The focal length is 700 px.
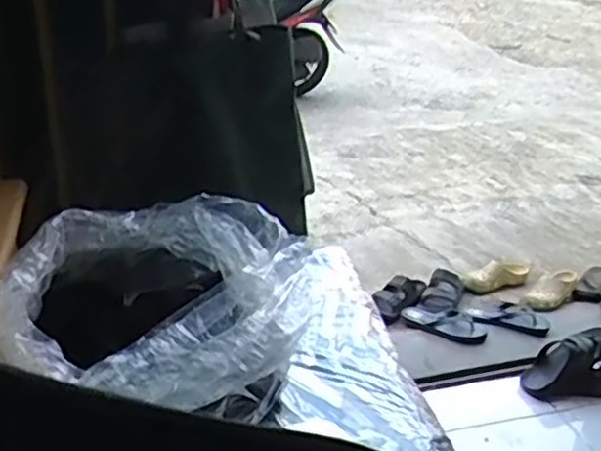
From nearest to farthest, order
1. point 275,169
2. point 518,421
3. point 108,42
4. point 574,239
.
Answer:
1. point 108,42
2. point 275,169
3. point 518,421
4. point 574,239

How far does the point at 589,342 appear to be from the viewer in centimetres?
180.2

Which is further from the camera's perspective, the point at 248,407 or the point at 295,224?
the point at 295,224

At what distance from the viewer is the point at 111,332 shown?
2.771ft

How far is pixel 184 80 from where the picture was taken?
1.16 metres

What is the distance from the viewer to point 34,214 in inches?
49.77

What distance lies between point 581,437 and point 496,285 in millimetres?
717

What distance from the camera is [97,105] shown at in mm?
1210

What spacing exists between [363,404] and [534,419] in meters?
1.11

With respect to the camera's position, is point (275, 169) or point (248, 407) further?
point (275, 169)

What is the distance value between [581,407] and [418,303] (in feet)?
1.95

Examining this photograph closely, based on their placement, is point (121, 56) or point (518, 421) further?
point (518, 421)

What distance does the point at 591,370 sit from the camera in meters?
1.81

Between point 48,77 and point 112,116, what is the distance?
0.12 m

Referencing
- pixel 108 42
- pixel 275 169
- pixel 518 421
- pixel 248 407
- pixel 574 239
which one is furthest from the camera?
pixel 574 239

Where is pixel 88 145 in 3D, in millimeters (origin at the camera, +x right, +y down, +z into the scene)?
(-371, -140, 1241)

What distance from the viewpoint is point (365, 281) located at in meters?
2.63

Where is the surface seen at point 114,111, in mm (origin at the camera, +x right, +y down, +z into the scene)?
(-317, -196, 1213)

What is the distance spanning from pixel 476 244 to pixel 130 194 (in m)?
1.78

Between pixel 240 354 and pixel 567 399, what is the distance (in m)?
1.34

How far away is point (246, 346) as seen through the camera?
0.72 m

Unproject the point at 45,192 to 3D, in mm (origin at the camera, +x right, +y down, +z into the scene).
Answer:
(-450, -58, 1254)

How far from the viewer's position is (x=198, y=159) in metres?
1.23
